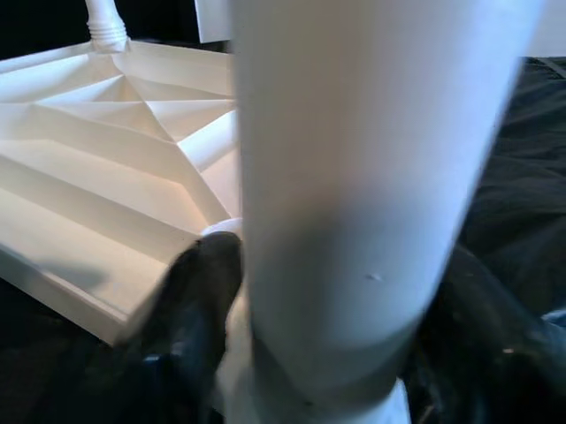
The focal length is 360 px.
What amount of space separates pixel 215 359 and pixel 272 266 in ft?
0.067

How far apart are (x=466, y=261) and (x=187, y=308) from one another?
0.167 feet

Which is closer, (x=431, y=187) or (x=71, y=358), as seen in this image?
(x=431, y=187)

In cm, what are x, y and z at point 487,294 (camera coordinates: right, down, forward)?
(3.4, 1.4, 5.9)

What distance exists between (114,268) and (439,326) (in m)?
0.137

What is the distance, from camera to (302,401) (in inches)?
2.72

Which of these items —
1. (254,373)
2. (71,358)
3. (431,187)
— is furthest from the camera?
(71,358)

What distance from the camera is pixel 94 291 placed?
14.5cm

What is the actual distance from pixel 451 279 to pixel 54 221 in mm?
181

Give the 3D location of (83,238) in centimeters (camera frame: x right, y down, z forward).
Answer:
(-9.4, 1.4, 16.8)

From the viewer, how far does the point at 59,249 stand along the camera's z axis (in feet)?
0.528

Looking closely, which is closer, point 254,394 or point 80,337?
point 254,394

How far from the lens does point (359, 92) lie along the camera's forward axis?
2.03 inches

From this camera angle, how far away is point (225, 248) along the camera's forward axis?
0.077m

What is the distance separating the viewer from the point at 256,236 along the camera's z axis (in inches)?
2.44

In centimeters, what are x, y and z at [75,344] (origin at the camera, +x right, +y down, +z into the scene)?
(-8.0, 5.3, 13.7)

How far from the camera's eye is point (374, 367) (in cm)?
6.4

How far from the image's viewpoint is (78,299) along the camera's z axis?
138mm

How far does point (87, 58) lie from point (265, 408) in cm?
41.9

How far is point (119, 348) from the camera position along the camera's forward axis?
0.060 metres

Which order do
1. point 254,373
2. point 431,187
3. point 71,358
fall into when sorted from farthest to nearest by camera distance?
point 71,358, point 254,373, point 431,187
